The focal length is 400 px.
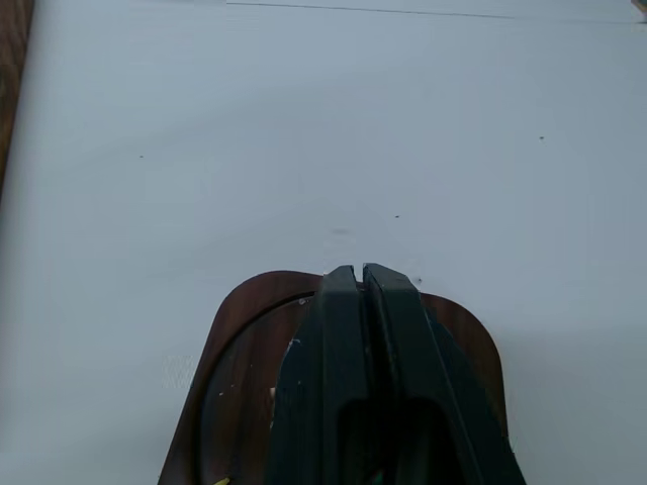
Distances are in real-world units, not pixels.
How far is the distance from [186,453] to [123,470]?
0.081 feet

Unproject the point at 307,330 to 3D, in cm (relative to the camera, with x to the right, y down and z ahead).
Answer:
(-0.2, 1.7, 7.8)

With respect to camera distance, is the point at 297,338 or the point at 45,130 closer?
the point at 297,338

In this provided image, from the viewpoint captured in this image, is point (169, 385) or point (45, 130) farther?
point (45, 130)

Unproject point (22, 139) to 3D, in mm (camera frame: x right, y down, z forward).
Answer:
(-128, -44, 170)

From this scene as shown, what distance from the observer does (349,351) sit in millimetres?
64

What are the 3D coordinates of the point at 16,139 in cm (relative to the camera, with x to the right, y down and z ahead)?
(-13.0, -4.4, 16.9)

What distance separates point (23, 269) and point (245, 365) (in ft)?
0.296

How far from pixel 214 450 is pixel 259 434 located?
11 mm

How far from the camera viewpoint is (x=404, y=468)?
6.1 cm

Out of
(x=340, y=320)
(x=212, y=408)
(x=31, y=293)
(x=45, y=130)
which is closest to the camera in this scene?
(x=340, y=320)

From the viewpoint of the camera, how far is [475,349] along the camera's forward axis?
109mm

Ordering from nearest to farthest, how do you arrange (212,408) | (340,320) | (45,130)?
(340,320) → (212,408) → (45,130)

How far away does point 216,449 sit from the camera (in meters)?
0.099

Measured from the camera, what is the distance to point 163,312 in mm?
133

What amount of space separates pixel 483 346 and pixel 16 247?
0.522 ft

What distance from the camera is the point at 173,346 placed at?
12.8 cm

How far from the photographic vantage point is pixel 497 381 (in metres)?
0.103

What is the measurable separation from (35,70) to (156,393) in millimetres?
181

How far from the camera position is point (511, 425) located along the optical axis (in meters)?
0.107

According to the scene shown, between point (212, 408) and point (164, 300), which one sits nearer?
point (212, 408)

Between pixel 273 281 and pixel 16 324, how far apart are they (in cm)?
8.3

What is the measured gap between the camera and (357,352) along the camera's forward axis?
0.209 feet
